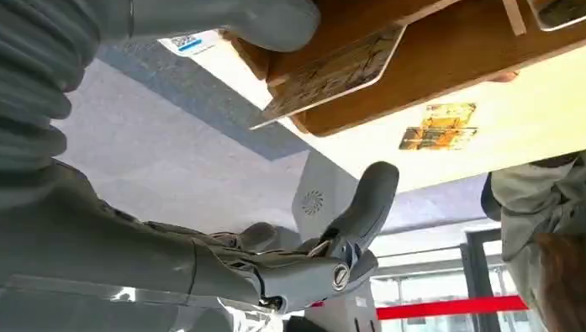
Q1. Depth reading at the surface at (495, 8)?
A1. 13.8 centimetres

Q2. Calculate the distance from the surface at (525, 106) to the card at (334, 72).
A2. 35.0 centimetres

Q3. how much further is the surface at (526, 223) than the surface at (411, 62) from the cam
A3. 63.2 centimetres

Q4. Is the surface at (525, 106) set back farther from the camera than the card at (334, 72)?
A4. yes

